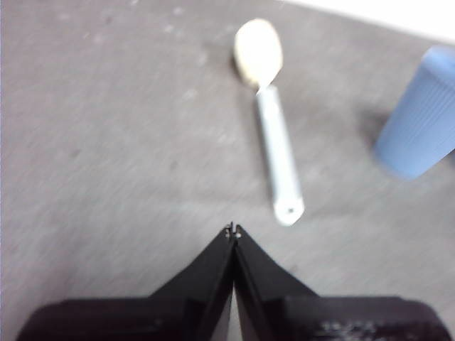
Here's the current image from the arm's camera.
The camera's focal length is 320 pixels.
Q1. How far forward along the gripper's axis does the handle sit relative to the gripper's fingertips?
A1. about 115 mm

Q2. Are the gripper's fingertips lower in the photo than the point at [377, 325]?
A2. no

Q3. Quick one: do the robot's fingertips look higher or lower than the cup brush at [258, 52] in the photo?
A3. lower

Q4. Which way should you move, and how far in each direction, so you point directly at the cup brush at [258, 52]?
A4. 29 mm right, 69 mm up

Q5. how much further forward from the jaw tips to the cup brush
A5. about 282 mm

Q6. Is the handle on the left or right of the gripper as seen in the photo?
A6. right

